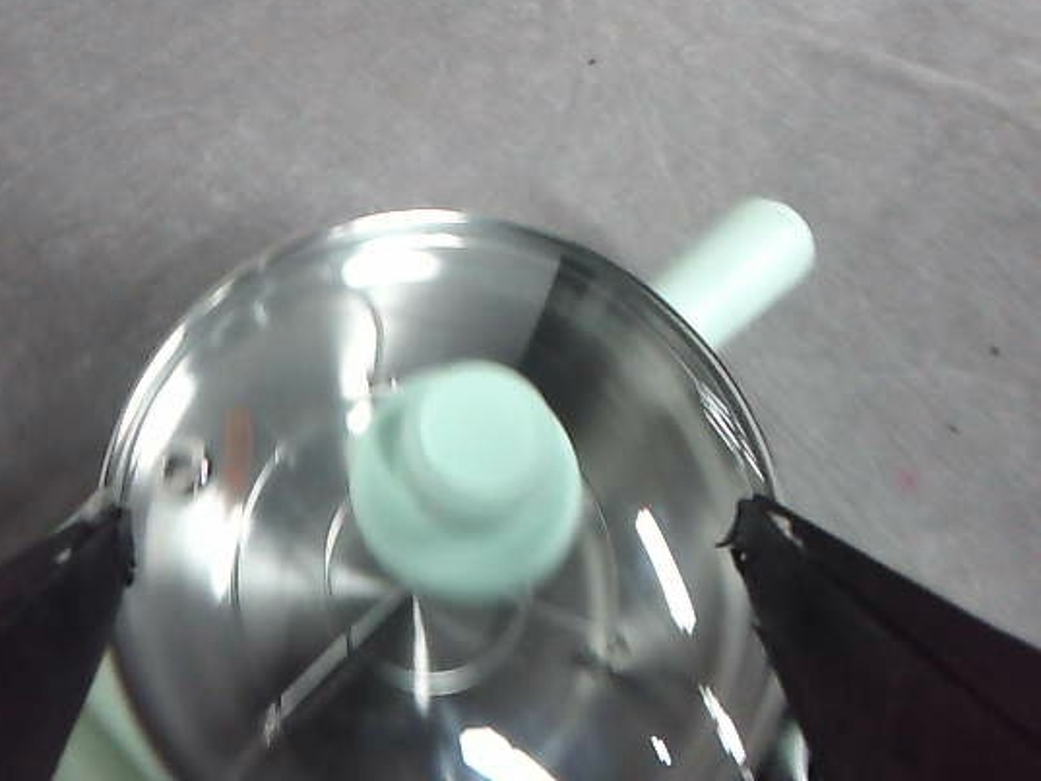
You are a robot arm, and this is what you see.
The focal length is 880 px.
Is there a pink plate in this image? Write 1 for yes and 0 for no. 0
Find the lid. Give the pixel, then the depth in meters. column 264, row 435, 0.224 m
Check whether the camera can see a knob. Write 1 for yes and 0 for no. 1
